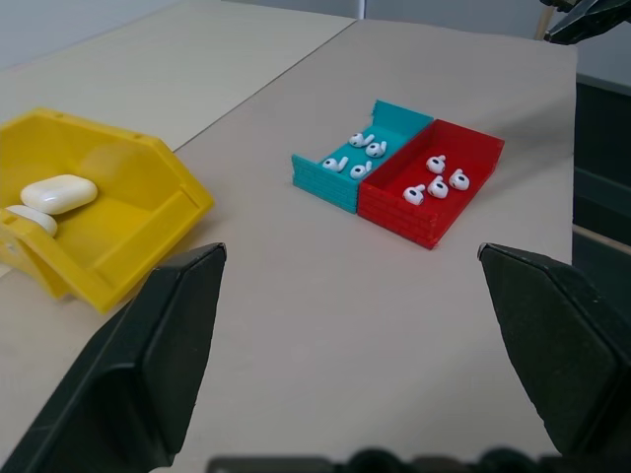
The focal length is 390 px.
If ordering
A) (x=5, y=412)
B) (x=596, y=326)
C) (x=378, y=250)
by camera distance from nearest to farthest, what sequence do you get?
(x=596, y=326), (x=5, y=412), (x=378, y=250)

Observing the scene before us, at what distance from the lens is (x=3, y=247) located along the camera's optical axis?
247 millimetres

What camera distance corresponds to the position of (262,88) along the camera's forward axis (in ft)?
1.709

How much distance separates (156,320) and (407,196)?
295 millimetres

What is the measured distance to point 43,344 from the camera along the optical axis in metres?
0.236

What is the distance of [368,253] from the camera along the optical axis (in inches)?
11.74

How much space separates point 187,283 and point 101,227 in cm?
28.7

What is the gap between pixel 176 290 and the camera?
0.070m

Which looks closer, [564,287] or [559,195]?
[564,287]

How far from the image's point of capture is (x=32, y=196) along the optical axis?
30.5cm

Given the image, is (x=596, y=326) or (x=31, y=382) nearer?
(x=596, y=326)

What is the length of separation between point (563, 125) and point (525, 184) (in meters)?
0.138

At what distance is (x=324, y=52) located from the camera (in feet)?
2.025

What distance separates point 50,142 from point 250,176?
0.564 ft

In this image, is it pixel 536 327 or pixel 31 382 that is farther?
pixel 31 382

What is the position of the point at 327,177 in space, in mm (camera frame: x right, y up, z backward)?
(10, 50, -333)

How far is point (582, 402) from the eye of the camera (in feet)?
0.214

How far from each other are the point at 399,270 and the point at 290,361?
0.346ft

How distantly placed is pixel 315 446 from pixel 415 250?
16.1cm

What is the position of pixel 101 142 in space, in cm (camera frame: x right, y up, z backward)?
(-16.9, 7.4, -30.2)

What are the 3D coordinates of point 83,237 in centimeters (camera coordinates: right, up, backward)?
(-18.7, -0.2, -30.8)

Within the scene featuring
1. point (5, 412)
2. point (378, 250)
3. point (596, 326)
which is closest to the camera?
point (596, 326)

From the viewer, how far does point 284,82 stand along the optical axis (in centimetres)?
53.4
